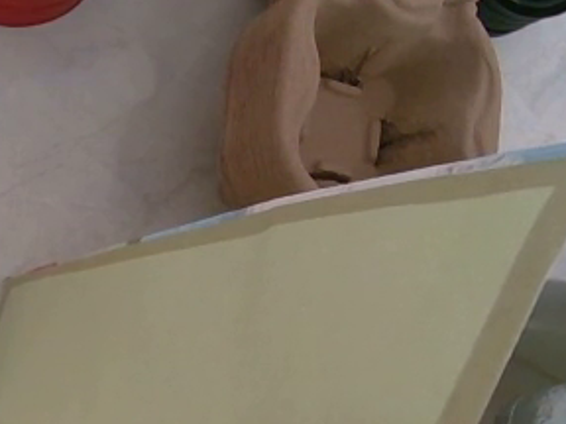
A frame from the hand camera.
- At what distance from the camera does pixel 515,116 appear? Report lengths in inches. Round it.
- 19 in.
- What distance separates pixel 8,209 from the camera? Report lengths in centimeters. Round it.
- 31 cm.
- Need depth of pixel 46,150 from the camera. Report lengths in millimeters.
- 324 mm.
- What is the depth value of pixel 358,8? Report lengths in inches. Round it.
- 13 in.
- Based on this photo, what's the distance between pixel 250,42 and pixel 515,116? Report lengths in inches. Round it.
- 9 in.
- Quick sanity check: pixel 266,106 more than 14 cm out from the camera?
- Yes.
